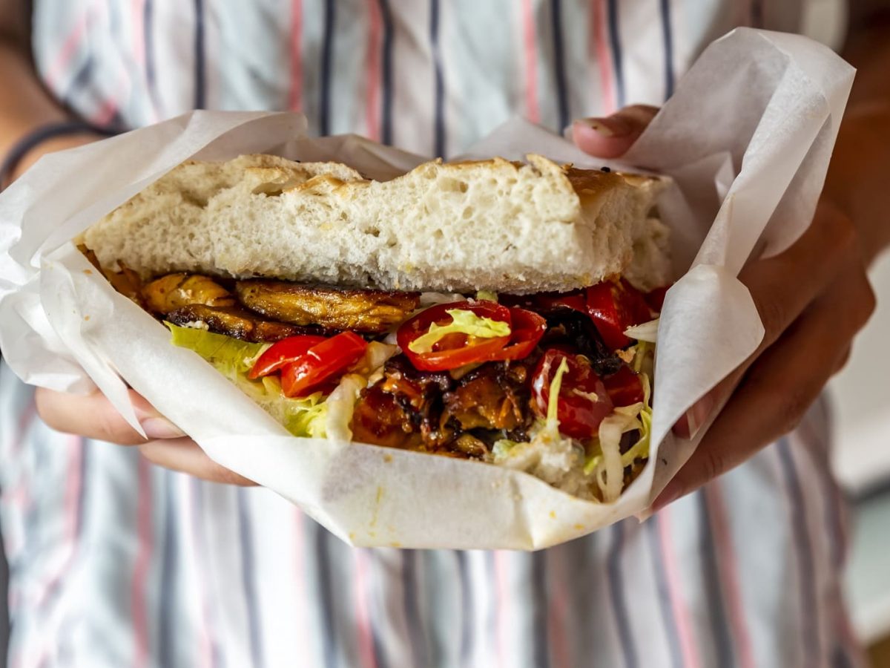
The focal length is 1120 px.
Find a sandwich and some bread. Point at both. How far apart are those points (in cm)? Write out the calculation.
Sandwich: at (414, 302), depth ≈ 28.2 cm
Bread: at (393, 226), depth ≈ 27.3 cm
Offset across the image ≈ 1.9 cm
Depth offset = 28.2 − 27.3 = 0.9 cm
Total distance = √(offset across the image² + depth offset²) = √(1.9² + 0.9²) = 2.1 cm
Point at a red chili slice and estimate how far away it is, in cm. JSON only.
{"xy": [453, 342], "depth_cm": 26.9}
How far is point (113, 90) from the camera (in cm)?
40.1
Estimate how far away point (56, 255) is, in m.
0.283
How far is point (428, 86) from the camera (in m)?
0.389
